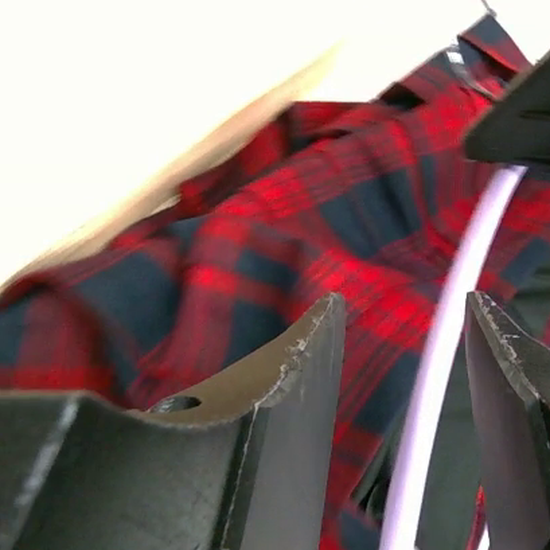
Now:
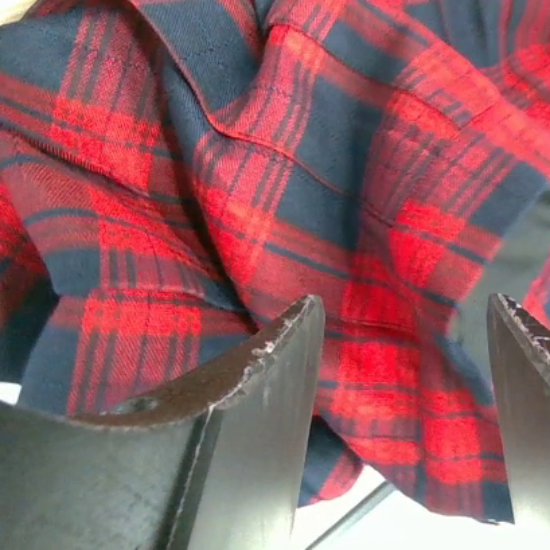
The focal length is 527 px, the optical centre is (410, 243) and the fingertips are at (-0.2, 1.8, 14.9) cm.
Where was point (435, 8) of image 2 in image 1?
[344, 201]
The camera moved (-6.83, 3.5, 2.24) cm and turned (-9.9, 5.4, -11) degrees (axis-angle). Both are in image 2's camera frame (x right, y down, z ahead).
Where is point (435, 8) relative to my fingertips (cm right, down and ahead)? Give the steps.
Same point in image 1: (344, 201)
Lens distortion: small
Without the rotation = (344, 201) rotated by (9.9, -5.4, 11) degrees = (309, 89)
Shift in x = 309 - 435 = -126 px
Pixels from centre = 309 - 410 = -101 px
Depth = (focal length * move right - pixels from centre * move ahead) / shift = (527 * (-6.83) - (-101) * 2.24) / (-126) = (-3599.41 - (-226.24)) / (-126) = -3373.17 / (-126) = 26.8 cm
Right of the camera = (x - centre x) * depth / focal length = (435 - 410) * 26.8 / 527 = 1.3 cm
Down from the camera = (y - centre y) * depth / focal length = (8 - 243) * 26.8 / 527 = -12.0 cm
Offset = (right, down, depth) - fingertips = (1.3, -12.0, 26.8) - (-0.2, 1.8, 14.9) = (1.5, -13.8, 11.9) cm
Between the fingers? no
